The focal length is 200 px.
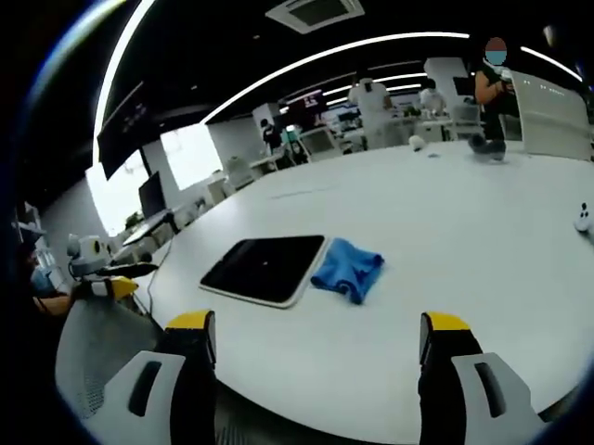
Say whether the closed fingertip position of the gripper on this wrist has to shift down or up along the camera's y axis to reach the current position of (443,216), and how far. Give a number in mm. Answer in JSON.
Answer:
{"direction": "up", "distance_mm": 74}

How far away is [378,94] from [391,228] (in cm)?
233.2

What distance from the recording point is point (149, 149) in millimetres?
3515

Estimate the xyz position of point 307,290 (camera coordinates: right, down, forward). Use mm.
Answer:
(-3, 85, 251)

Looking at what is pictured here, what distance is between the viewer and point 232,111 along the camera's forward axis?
16.566 feet

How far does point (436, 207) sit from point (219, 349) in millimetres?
428

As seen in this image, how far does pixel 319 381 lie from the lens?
13.6cm

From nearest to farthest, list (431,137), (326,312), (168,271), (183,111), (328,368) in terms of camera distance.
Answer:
(328,368) → (326,312) → (168,271) → (431,137) → (183,111)

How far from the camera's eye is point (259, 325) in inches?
8.57

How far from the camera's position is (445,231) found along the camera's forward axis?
0.834 feet

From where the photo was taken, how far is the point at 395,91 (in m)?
4.332

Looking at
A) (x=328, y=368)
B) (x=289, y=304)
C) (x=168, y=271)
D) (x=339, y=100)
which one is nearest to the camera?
(x=328, y=368)

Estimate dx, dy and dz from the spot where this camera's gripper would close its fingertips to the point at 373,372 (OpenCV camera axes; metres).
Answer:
(0.044, 0.071, 0.001)

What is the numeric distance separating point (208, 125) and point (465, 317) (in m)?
6.526

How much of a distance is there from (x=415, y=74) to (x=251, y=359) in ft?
20.954

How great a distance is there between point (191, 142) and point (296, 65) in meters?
3.491

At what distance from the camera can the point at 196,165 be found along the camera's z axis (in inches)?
181.22

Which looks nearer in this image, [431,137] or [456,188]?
[456,188]

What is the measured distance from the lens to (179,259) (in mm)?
504

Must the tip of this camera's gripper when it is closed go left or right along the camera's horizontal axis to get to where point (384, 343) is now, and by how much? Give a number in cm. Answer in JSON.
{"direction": "right", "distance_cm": 5.9}

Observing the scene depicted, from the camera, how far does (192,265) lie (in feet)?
1.427

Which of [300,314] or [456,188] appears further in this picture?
[456,188]

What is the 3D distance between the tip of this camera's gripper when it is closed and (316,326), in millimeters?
87

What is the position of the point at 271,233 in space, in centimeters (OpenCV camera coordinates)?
(-8.9, 1.4, 45.2)

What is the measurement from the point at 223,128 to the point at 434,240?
654.0 centimetres

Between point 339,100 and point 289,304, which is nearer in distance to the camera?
point 289,304

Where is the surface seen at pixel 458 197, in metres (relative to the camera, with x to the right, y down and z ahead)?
(0.311, -0.061, 0.320)
